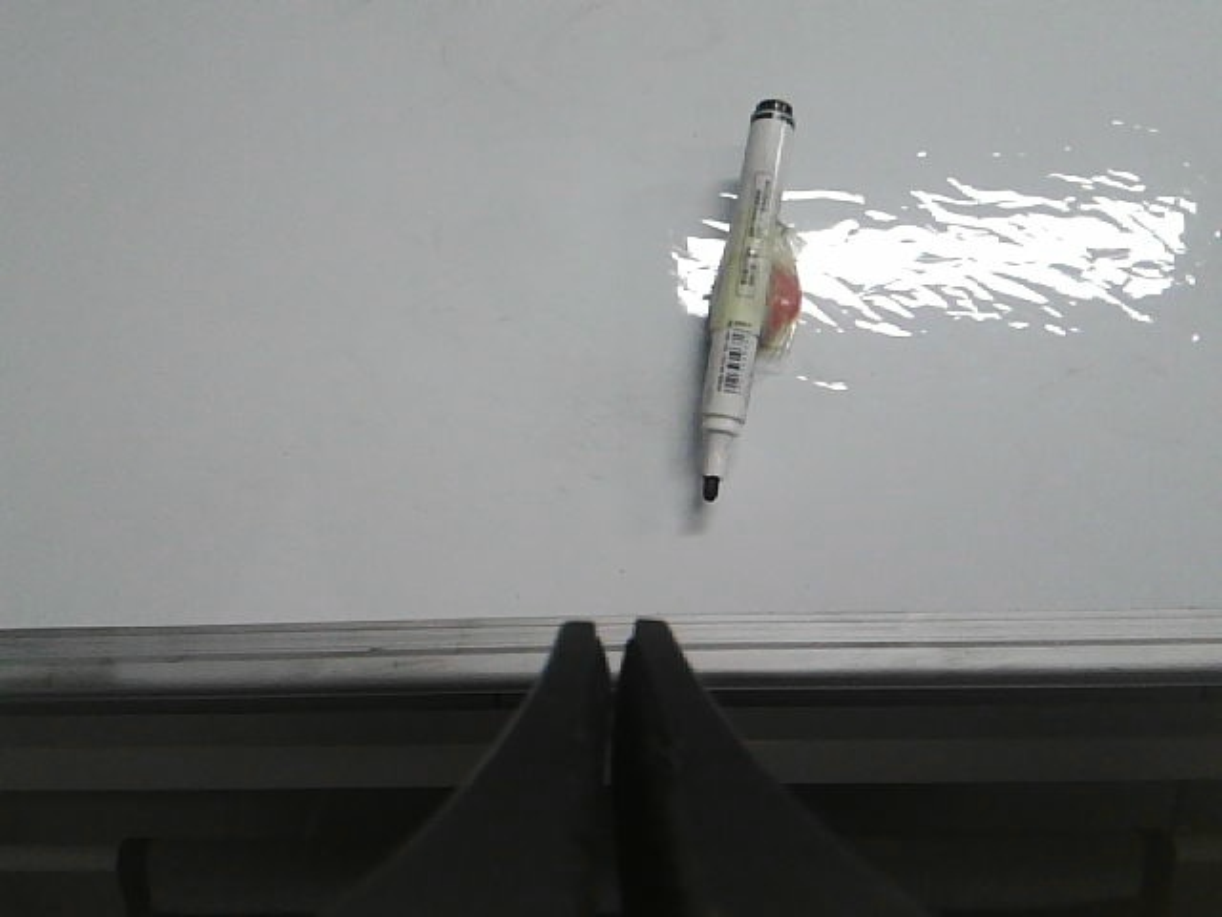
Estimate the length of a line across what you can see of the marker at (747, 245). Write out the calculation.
Physical size: about 13.6 cm
Endpoints: (709, 500), (770, 99)
Size in the image = sqrt((770 - 709)^2 + (500 - 99)^2) = 406 px
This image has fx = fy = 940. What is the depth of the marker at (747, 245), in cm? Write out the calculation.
Depth = focal length * physical size / size in the image = 940 * 13.6 / 406 = 31.5 cm
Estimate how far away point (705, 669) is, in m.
0.286
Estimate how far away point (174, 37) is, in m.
0.363
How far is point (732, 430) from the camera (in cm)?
29.1
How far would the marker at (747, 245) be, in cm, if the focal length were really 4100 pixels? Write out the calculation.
Depth = focal length * physical size / size in the image = 4100 * 13.6 / 406 = 137.3 cm
